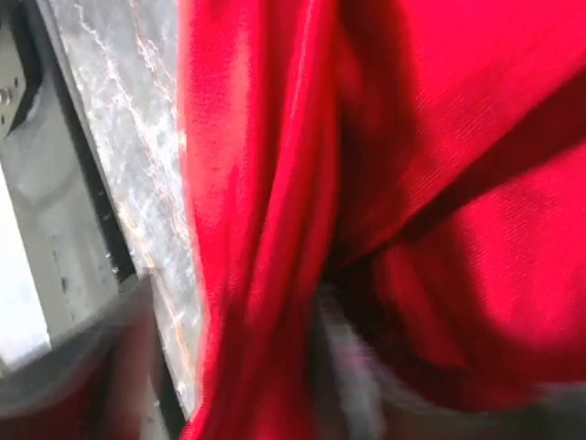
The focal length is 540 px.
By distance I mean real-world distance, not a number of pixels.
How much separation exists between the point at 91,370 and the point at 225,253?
0.050m

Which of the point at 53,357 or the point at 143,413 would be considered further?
the point at 143,413

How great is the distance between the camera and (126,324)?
10.3cm

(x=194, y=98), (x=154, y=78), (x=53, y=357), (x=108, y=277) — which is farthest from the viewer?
(x=108, y=277)

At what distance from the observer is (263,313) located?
4.76 inches

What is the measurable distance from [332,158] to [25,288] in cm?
31.4

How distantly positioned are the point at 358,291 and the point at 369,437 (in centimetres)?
5.7

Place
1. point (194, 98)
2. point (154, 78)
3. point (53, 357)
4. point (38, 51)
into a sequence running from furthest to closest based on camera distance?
point (38, 51), point (154, 78), point (194, 98), point (53, 357)

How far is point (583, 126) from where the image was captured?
0.098 m

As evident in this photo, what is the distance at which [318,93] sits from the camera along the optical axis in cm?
12.2

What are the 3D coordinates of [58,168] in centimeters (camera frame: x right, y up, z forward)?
(-12.7, 2.8, 28.2)

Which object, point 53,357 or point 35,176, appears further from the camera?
point 35,176

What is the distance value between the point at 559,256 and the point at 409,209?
30 mm

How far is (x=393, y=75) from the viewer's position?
0.398 feet

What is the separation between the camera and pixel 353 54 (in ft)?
0.421

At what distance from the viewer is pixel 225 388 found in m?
0.124

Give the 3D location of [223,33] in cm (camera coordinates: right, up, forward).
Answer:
(-1.7, 4.4, 12.7)

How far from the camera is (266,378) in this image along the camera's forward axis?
0.413ft

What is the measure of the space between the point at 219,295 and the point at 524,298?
64 millimetres

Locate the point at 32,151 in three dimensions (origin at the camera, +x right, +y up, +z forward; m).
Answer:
(-0.154, 0.040, 0.304)

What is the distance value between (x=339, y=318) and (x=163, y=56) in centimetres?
12.8

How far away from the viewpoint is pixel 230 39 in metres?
0.127
